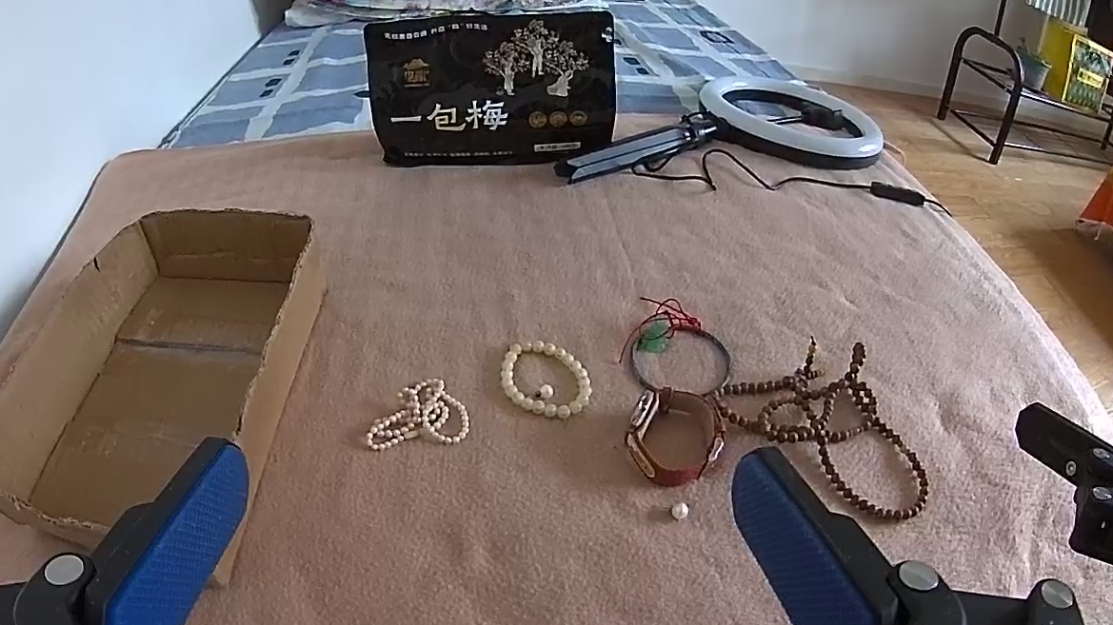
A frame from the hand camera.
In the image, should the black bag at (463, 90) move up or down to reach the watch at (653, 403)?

Down

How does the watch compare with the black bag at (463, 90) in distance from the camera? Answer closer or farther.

Closer

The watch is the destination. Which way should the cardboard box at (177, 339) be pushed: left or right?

Right

